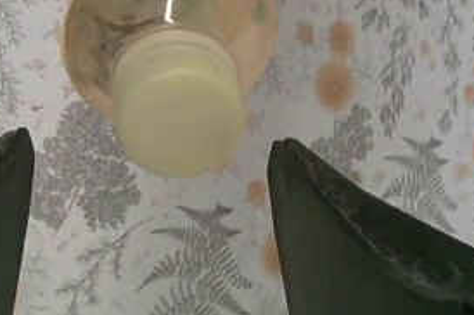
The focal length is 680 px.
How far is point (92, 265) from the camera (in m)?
0.49
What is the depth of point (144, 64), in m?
0.15
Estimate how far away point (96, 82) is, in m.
0.18
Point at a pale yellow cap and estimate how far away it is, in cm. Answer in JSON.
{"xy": [175, 77], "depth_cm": 14.8}
